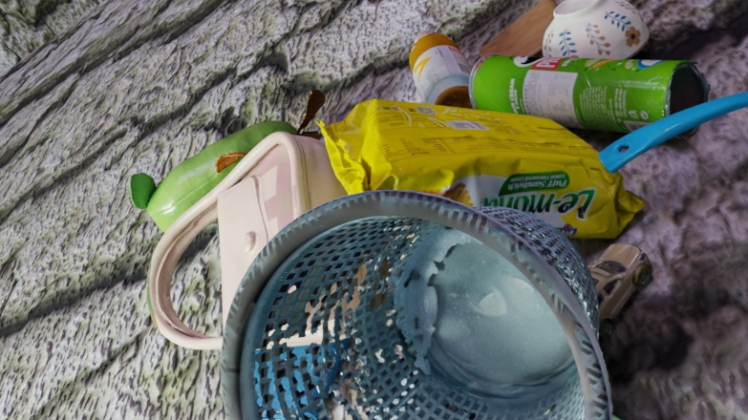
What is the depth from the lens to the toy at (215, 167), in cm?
104.4
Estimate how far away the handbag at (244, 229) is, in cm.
83.3
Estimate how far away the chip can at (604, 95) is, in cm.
83.3
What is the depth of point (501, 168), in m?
0.706
